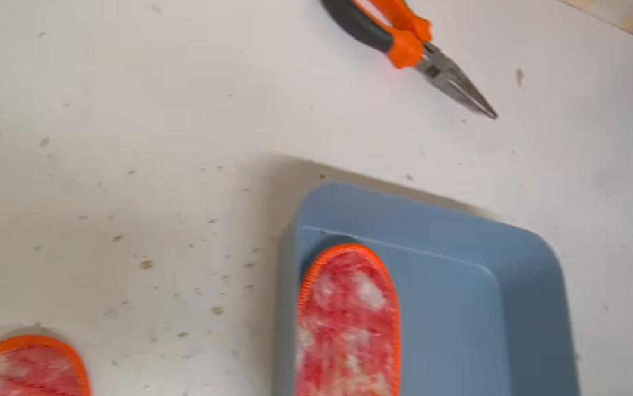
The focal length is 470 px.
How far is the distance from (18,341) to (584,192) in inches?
17.28

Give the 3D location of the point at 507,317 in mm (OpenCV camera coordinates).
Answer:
(126, 79, 337)

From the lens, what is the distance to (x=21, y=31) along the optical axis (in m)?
0.252

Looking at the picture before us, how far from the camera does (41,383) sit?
7.11 inches

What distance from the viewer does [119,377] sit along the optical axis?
0.205 m

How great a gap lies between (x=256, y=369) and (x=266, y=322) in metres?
0.026

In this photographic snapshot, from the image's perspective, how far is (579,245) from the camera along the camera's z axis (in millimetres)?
410

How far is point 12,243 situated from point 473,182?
12.42 inches

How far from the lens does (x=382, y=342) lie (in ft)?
0.889

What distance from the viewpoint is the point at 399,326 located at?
294 mm

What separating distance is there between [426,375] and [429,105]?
0.193 m

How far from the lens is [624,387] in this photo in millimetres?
375

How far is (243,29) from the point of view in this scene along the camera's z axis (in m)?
0.330

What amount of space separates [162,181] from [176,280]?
55 millimetres

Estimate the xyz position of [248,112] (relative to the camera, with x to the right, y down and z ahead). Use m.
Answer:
(-0.046, -0.049, 0.305)

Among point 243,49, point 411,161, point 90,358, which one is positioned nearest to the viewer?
point 90,358

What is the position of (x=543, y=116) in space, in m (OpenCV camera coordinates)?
(0.185, -0.058, 0.453)

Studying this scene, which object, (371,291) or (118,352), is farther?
(371,291)

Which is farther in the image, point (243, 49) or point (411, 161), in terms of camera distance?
point (411, 161)

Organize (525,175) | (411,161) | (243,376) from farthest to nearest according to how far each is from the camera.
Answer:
1. (525,175)
2. (411,161)
3. (243,376)

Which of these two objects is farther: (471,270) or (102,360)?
(471,270)

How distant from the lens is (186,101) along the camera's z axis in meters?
0.286

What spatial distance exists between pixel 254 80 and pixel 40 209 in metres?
0.158
